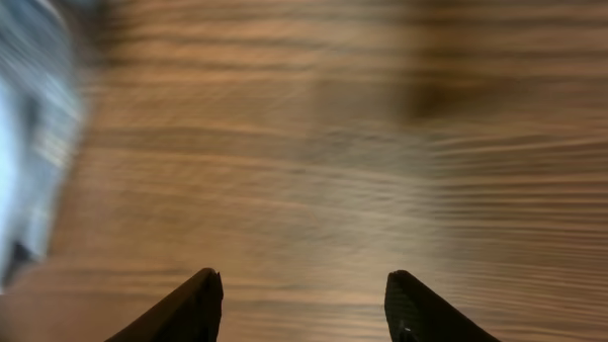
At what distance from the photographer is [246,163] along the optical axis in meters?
0.151

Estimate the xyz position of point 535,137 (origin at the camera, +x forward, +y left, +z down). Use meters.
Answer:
(0.114, -0.081, -0.012)

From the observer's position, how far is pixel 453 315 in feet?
0.216

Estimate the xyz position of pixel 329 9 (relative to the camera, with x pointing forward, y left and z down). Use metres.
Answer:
(0.111, -0.009, -0.055)

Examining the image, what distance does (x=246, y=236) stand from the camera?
0.173m

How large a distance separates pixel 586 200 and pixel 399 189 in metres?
0.066

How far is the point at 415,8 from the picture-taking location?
10.5cm

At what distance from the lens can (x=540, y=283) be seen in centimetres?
14.2

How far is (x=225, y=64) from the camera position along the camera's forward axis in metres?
0.130

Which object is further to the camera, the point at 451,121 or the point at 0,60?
the point at 0,60

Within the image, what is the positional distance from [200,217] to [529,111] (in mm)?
153

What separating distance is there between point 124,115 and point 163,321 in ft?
0.404

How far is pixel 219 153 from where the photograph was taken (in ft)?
0.499

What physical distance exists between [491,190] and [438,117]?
37 mm

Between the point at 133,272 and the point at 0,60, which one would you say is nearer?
the point at 0,60

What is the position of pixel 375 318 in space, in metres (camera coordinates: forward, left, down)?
(0.178, -0.039, 0.080)

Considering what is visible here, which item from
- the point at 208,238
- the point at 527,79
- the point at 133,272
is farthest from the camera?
the point at 133,272

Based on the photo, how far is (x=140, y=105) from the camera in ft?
0.493

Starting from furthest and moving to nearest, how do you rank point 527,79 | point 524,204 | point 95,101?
point 95,101
point 524,204
point 527,79

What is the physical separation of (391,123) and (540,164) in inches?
2.17

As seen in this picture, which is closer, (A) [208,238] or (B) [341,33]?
(B) [341,33]

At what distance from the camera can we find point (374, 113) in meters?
0.125

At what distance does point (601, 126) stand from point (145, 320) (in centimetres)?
14.3
